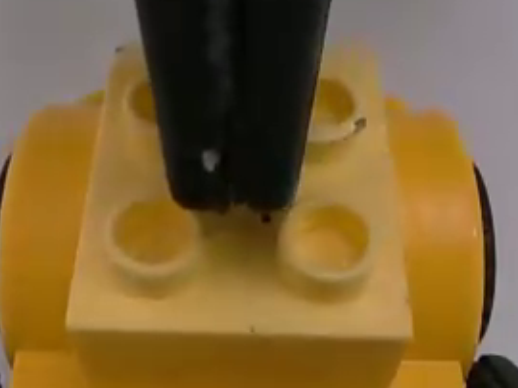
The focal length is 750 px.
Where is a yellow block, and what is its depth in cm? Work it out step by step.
Position in the image: (233, 308)
Edge pixels: (81, 228), (398, 228)
Size in pixels = 398 − 81 = 317 px
Real size ≈ 3.1 cm
Distance from the camera = focal length × real size ÷ size in pixels = 750 × 3.1 ÷ 317 = 7.3 cm
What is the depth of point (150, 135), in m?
0.077
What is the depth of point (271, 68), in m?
0.061
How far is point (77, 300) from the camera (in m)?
0.073
